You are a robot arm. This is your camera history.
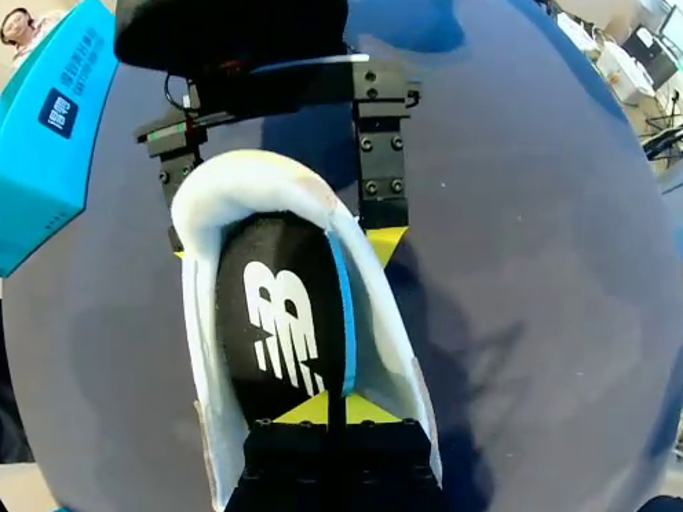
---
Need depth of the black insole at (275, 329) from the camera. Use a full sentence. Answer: From the lens, the black insole at (275, 329) is about 107 mm away.
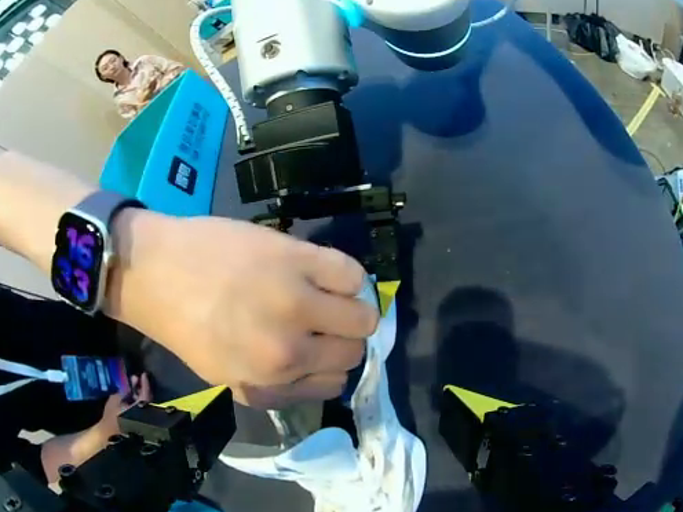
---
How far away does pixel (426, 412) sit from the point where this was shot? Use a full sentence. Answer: The distance from the camera to pixel (426, 412) comes out to 234 mm.
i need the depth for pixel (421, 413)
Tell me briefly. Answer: Pixel (421, 413) is at a depth of 235 mm.
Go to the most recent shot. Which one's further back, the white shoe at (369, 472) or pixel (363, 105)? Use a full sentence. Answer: As for the white shoe at (369, 472) and pixel (363, 105), the farther away is pixel (363, 105).
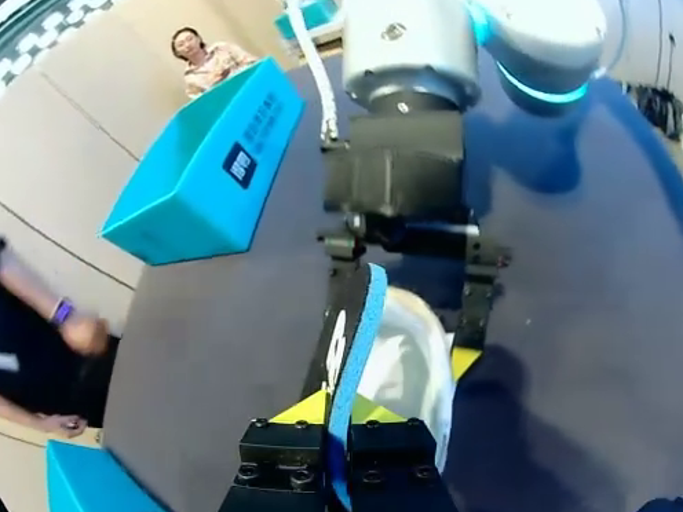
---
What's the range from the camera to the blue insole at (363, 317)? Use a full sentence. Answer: Seen from the camera, the blue insole at (363, 317) lies at a depth of 92 mm.
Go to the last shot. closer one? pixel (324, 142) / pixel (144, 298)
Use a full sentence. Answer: Of pixel (324, 142) and pixel (144, 298), the lower depth value goes to pixel (324, 142).
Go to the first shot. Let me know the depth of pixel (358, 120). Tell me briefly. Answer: Along the camera's viewing axis, pixel (358, 120) is 115 mm out.
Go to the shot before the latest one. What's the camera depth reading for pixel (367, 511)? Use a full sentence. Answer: The distance from the camera to pixel (367, 511) comes out to 160 mm.
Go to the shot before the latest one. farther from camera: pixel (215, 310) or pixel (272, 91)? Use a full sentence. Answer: Between pixel (215, 310) and pixel (272, 91), the greater distance from the camera belongs to pixel (272, 91).
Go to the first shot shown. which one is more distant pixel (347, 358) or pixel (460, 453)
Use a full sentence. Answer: Of pixel (347, 358) and pixel (460, 453), the more distant from the viewpoint is pixel (460, 453).
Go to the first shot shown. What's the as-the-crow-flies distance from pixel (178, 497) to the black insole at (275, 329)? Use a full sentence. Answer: The estimated distance from the black insole at (275, 329) to pixel (178, 497) is 232 mm.
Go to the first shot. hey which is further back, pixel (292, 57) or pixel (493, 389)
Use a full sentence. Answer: Between pixel (493, 389) and pixel (292, 57), the one that lies farther from the camera is pixel (493, 389).
